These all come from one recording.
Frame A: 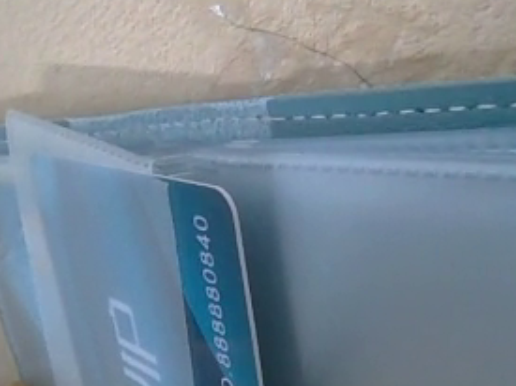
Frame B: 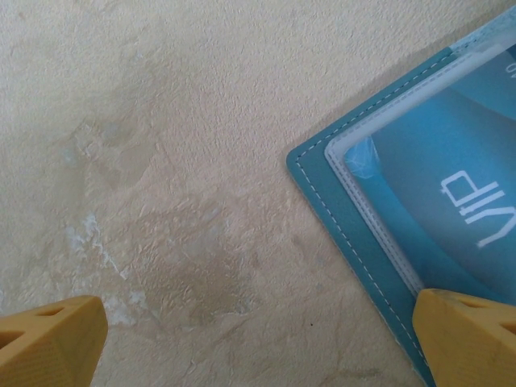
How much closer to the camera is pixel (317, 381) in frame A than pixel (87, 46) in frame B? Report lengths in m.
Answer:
0.023
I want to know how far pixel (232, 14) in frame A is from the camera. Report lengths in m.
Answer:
0.094
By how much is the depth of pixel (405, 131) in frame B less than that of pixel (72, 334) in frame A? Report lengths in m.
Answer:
0.040
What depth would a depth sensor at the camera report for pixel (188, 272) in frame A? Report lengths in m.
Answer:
0.100
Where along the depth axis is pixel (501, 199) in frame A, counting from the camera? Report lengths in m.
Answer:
0.071
